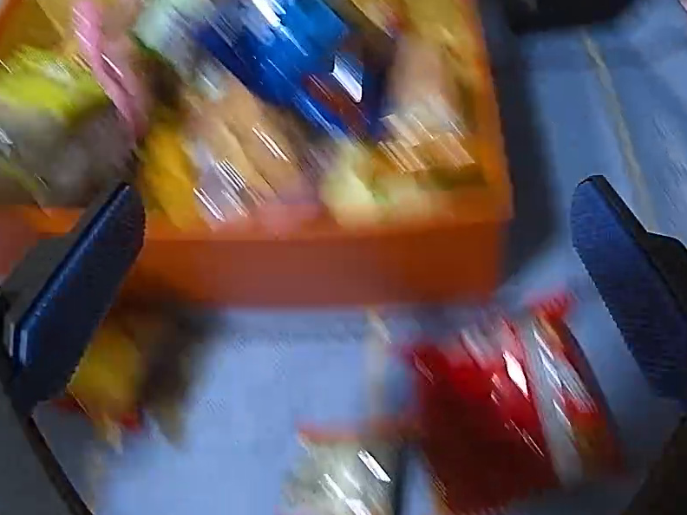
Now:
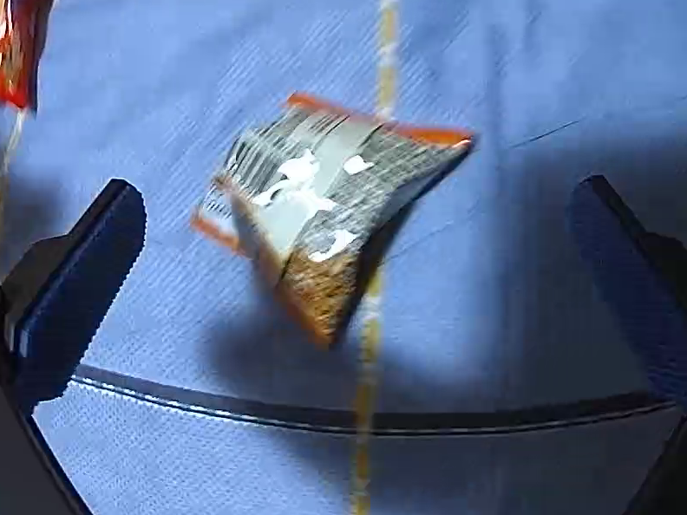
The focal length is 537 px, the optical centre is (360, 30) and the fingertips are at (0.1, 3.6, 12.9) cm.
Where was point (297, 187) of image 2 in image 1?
[334, 490]
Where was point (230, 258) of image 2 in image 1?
out of view
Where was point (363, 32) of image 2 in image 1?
[355, 386]
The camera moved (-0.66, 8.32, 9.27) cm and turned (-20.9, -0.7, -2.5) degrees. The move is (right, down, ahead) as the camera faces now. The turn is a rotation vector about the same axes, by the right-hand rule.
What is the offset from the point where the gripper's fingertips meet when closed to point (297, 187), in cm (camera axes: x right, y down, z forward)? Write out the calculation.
In image 1: (334, 490)
Lens distortion: too large to triangulate
Estimated depth ≈ 14.0 cm
Right of the camera = (x - centre x) · depth / focal length = (297 - 360) · 14.0 / 537 = -1.6 cm
Down from the camera = (y - centre y) · depth / focal length = (187 - 30) · 14.0 / 537 = 4.1 cm
From the fingertips = (right, down, depth) - fingertips = (-1.6, 4.1, 14.0) - (0.1, 3.6, 12.9) = (-1.7, 0.5, 1.1) cm
If I closed now, would that point be between the fingertips? maybe
